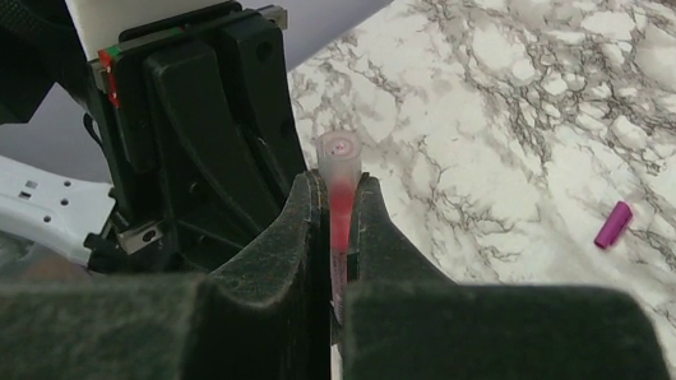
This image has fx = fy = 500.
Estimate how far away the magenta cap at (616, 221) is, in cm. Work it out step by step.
True span: about 3.9 cm
Endpoints: (600, 246), (627, 206)
Span in pixels = sqrt((627 - 600)^2 + (246 - 206)^2) = 48 px
Depth = focal length * true span / span in pixels = 500 * 3.9 / 48 = 40.6 cm
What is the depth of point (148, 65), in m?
0.157
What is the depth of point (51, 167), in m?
0.705
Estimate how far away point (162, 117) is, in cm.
16.5
